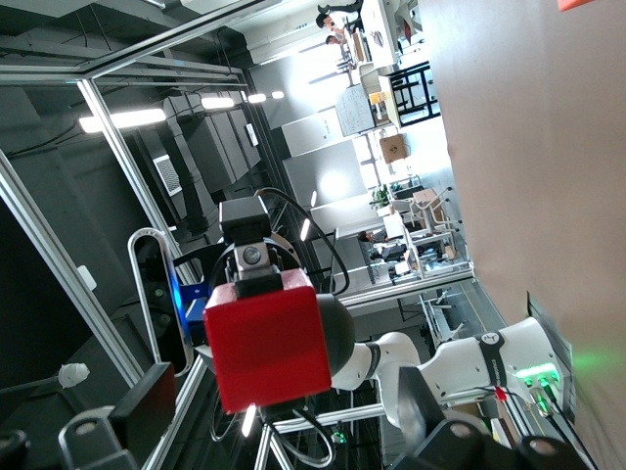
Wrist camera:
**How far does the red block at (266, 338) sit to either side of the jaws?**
15 millimetres left

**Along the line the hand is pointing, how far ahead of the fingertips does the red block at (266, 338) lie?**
42 millimetres

